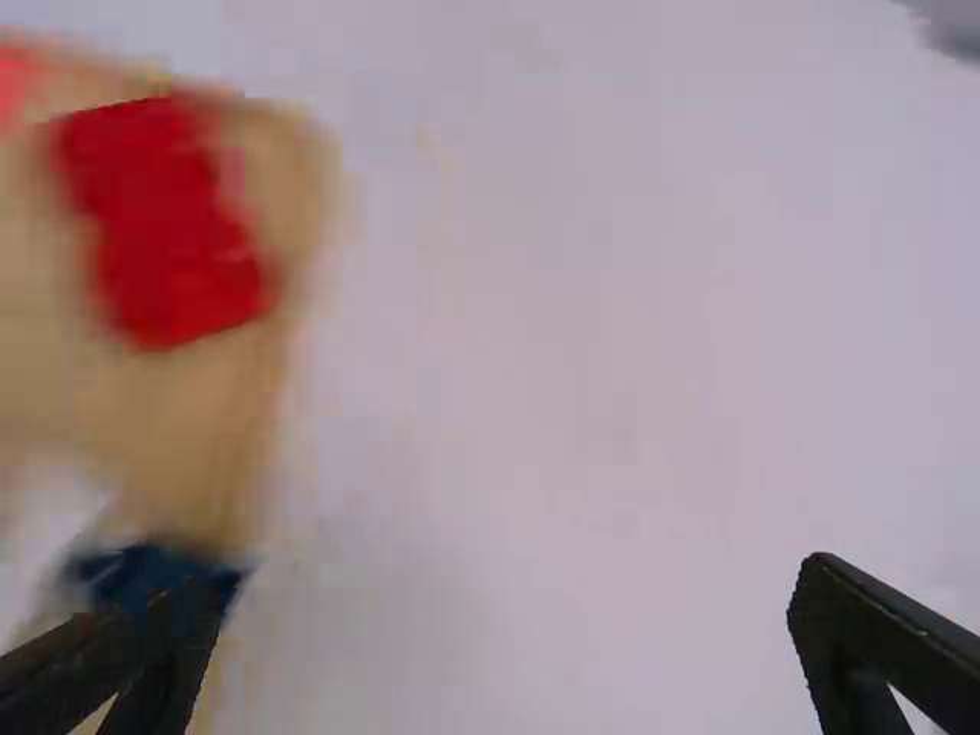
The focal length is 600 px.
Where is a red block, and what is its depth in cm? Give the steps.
Pixel: (170, 230)
Opposite edges: (124, 101), (195, 339)
Apparent size = √((195 - 124)² + (339 - 101)²) = 248 px
Real size ≈ 9.8 cm
Depth = focal length · real size / apparent size = 600 · 9.8 / 248 = 23.7 cm
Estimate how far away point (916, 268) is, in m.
0.321
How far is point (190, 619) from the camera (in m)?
0.087
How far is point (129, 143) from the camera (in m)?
0.227
